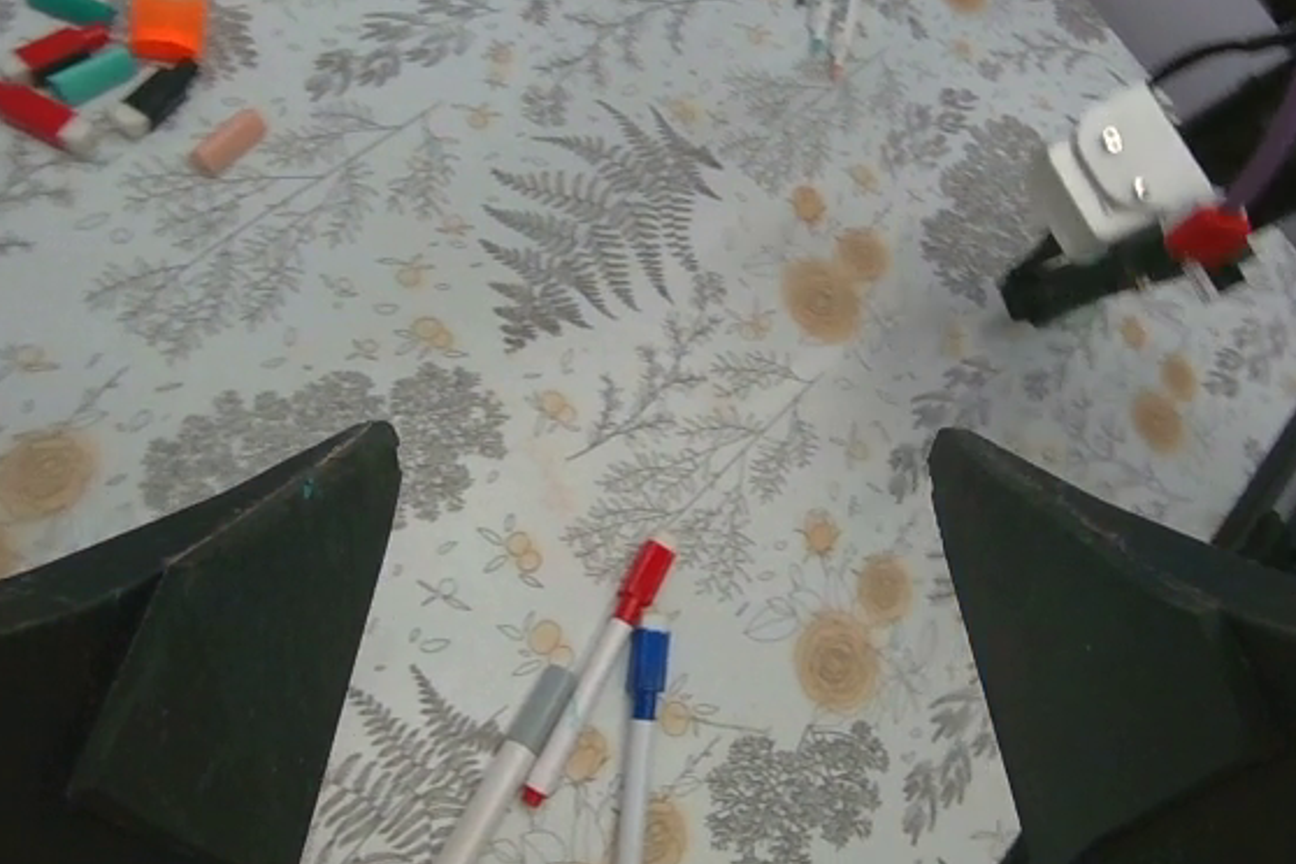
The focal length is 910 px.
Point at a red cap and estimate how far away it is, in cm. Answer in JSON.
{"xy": [646, 577], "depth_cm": 35.8}
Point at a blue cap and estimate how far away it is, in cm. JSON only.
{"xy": [651, 639], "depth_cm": 35.0}
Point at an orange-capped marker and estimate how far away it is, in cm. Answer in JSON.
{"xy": [166, 8], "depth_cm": 37.0}
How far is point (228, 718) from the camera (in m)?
0.094
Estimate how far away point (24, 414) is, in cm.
31.0
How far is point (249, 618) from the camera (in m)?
0.098
